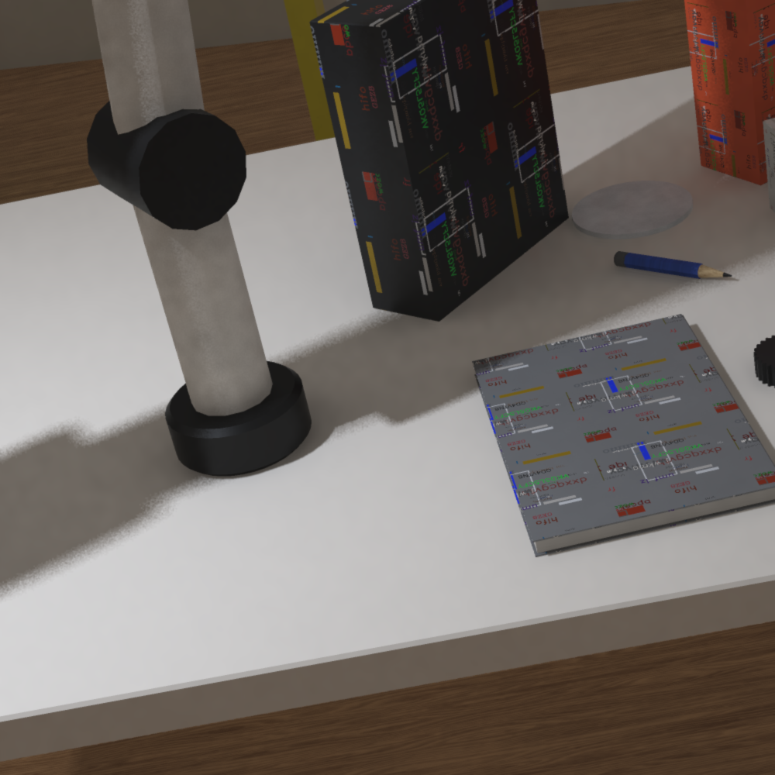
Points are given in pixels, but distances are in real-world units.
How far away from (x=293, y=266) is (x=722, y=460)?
0.449 meters

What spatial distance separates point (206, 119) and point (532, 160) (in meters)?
0.335

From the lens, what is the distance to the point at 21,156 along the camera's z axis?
366.3cm

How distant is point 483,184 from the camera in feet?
3.664

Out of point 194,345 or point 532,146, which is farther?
point 532,146

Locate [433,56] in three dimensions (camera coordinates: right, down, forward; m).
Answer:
(0.030, -0.215, 1.048)

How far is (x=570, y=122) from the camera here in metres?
1.369

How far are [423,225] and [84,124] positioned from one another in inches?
111.66

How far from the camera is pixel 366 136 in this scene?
41.69 inches

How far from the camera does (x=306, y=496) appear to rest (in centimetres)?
95.5

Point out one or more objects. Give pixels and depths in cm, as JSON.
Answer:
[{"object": "box", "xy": [441, 142], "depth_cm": 107.1}]

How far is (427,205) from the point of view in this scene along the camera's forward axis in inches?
42.24

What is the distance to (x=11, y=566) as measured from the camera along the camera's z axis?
0.951 m

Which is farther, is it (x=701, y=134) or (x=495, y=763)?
(x=495, y=763)

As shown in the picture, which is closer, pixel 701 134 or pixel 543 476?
pixel 543 476

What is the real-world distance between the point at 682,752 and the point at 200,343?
93.9 centimetres

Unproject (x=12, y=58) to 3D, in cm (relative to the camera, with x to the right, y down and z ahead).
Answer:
(-98.8, -86.7, 424.4)

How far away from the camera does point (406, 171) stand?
105.3 cm
